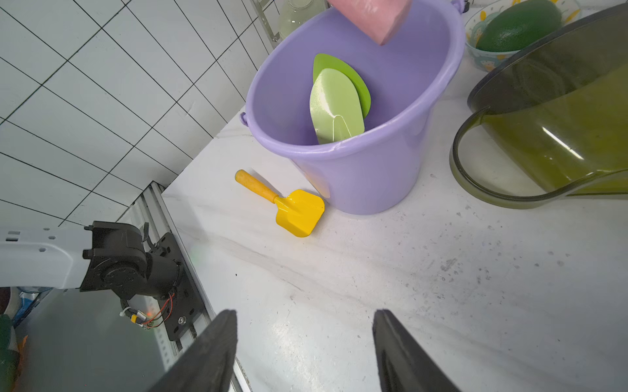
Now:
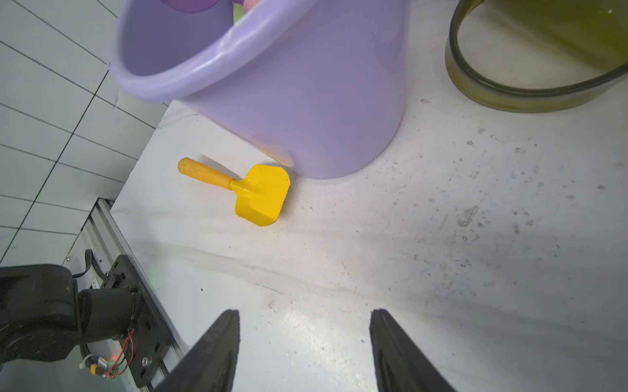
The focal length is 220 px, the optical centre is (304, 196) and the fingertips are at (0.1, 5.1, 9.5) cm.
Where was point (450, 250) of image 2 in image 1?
[432, 285]
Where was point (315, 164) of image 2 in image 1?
[348, 203]
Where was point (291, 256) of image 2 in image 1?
[314, 264]
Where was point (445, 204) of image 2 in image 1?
[434, 252]
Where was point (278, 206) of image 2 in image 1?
[312, 225]
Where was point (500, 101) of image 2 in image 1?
[480, 194]
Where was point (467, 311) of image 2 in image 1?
[436, 329]
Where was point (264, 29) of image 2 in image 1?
[359, 145]
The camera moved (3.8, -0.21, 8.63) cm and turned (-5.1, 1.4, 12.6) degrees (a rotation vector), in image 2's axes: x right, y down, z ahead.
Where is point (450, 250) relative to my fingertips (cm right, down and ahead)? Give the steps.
In image 1: (432, 285)
Lens distortion: small, but non-square pixels can throw off triangulation
Estimated depth ≈ 18.1 cm
Right of the camera ≈ 12.1 cm
Down from the camera ≈ 4.1 cm
Offset = (right, down, depth) - fingertips = (12.1, 4.1, 18.1) - (0.1, 5.1, 9.5) = (12.0, -1.0, 8.6) cm
Is that point where the fingertips would close? no
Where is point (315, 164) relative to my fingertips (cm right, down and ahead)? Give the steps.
In image 1: (348, 203)
Lens distortion: small
Corrected for the turn = (348, 203) rotated by (5.1, -1.4, -12.6) degrees = (341, 174)
Parallax in x = 341 - 315 = 26 px
Pixels from centre = 341 - 304 = 37 px
Depth = (focal length × move right - pixels from centre × move ahead) / parallax = (220 × 3.8 - 37 × 8.63) / 26 = (836 - 319.31) / 26 = 516.69 / 26 = 19.9 cm
Right of the camera ≈ 1.0 cm
Down from the camera ≈ -2.7 cm
Offset = (right, down, depth) - fingertips = (1.0, -2.7, 19.9) - (0.1, 5.1, 9.5) = (0.9, -7.8, 10.4) cm
Is that point where the fingertips would close? no
